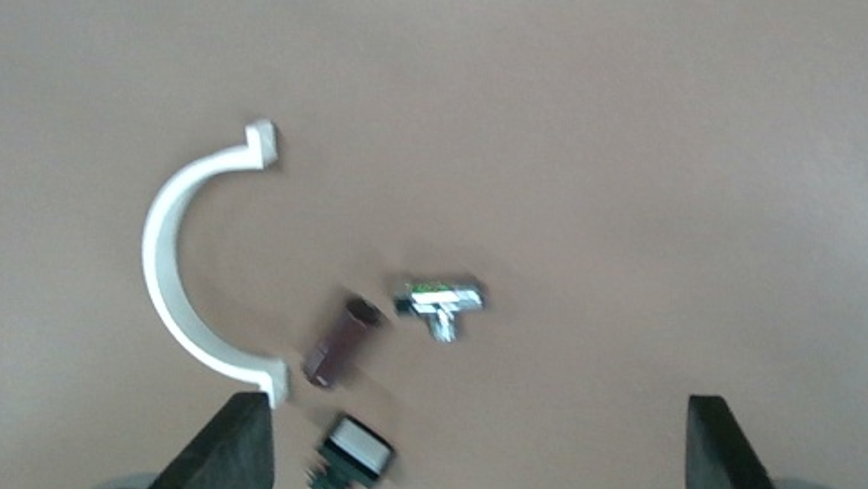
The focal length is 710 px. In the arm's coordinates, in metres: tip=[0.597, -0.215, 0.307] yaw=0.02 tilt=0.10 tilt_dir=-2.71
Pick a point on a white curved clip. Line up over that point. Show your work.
White curved clip: at (256, 155)
Where the gripper would land: (552, 200)
Offset right in the image ≈ -0.195 m
Offset up in the image ≈ 0.034 m
Image right, in the arm's axes = (cos(yaw), sin(yaw)) = (cos(0.02), sin(0.02)) = (1.000, 0.020)
Image up, in the arm's axes = (-sin(yaw), cos(yaw)) = (-0.020, 1.000)
Move = offset right × image right + offset up × image up = -0.195 × (1.000, 0.020) + 0.034 × (-0.020, 1.000) = (-0.196, 0.030) m
Target = tip + move = (0.597, -0.215) + (-0.196, 0.030) = (0.401, -0.185) m
Length of the move = √((-0.196)² + 0.030²) = 0.198 m
Lined up already (within 0.02 m)? 0.198 ≥ 0.02, so no
